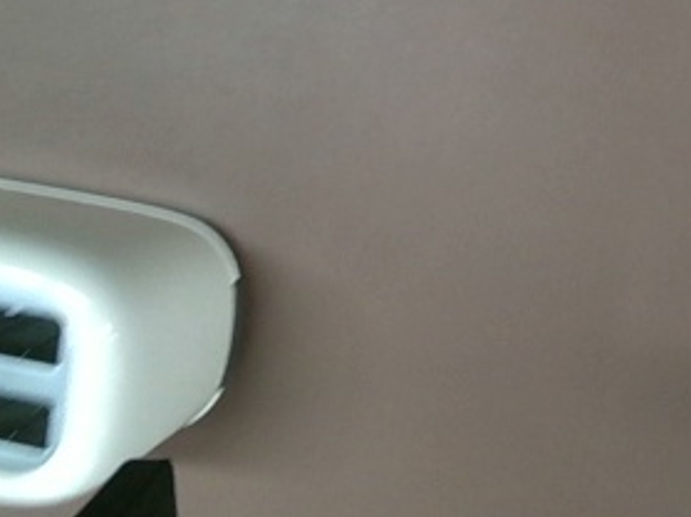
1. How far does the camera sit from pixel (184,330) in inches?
21.5 inches
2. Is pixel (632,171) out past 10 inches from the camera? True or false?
true
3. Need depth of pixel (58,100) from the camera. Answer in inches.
25.3 inches
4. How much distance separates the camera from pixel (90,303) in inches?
18.9 inches
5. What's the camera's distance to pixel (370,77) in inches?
23.4 inches
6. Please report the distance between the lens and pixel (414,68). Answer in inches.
23.1 inches
